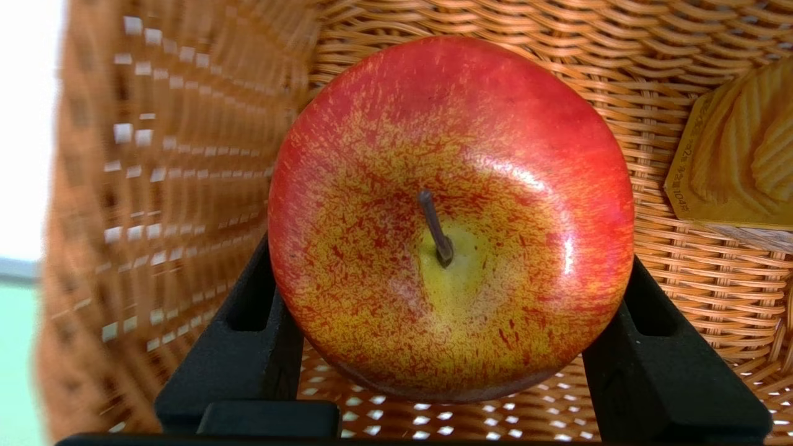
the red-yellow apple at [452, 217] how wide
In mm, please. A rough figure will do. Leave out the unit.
66

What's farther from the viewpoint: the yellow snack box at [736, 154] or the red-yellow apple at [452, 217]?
yellow snack box

